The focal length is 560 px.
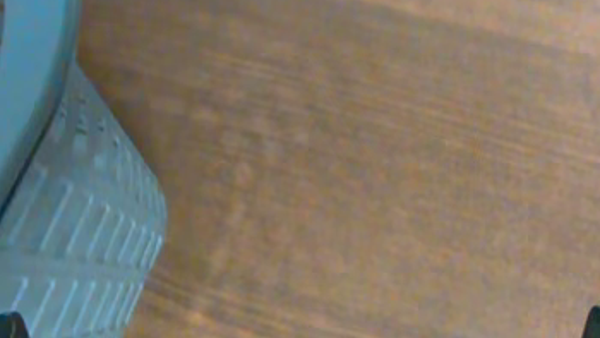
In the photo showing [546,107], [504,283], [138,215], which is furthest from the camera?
[546,107]

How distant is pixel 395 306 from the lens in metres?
0.393

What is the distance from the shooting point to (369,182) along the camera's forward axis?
41.7 centimetres

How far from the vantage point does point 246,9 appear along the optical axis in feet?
1.518

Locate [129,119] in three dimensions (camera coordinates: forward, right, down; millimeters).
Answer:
(444, -136, -40)

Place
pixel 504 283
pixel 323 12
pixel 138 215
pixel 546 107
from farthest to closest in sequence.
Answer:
pixel 323 12 > pixel 546 107 > pixel 504 283 > pixel 138 215

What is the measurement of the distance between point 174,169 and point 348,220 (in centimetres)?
13.9

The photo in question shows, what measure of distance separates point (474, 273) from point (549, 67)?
17.3cm

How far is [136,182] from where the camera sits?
31.0 centimetres

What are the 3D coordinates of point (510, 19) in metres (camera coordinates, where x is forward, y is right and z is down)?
(0.442, 0.170, -0.121)

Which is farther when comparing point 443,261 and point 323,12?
point 323,12

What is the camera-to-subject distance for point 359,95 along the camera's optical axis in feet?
1.429

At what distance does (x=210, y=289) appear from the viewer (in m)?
0.406

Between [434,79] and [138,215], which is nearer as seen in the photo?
[138,215]

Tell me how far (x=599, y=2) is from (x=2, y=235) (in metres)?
0.457

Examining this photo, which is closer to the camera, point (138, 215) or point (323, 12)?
point (138, 215)

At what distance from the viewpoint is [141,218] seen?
0.330 metres

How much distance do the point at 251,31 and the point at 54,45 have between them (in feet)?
1.070

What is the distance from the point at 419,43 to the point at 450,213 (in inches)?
5.47

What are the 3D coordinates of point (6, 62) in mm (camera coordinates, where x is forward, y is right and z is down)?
(141, -74, -27)

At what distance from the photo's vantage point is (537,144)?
1.360 feet

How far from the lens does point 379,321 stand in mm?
391

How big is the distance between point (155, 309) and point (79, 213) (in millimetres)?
192
